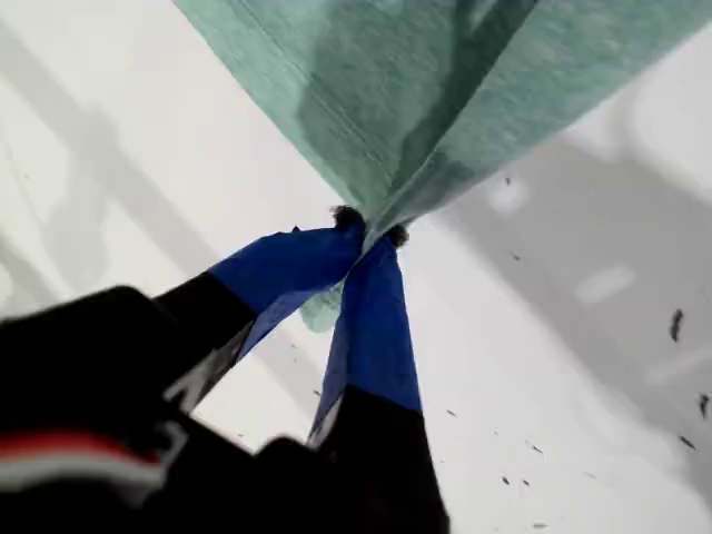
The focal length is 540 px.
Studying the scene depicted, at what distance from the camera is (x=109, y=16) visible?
0.212 m

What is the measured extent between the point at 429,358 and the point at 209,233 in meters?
0.115

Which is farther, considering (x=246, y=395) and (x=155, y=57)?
(x=246, y=395)

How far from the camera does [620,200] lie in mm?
156

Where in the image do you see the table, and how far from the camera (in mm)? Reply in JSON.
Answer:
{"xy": [579, 367], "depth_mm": 193}

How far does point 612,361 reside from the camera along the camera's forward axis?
18.5 cm

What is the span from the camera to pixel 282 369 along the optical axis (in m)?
0.283

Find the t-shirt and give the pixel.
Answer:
[446, 78]

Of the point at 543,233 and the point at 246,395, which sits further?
the point at 246,395

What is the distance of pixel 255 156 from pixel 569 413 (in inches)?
6.09

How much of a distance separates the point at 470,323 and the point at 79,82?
0.196m

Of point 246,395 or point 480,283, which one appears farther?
point 246,395

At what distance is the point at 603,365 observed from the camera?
0.187m

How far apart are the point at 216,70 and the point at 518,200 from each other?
0.118 meters

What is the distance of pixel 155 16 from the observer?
201mm

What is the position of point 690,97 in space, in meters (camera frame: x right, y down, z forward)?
(0.083, -0.042, 0.135)

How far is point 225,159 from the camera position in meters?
0.223

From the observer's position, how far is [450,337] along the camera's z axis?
0.704ft

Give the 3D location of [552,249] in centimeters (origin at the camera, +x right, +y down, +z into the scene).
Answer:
(6.4, -0.6, 17.4)
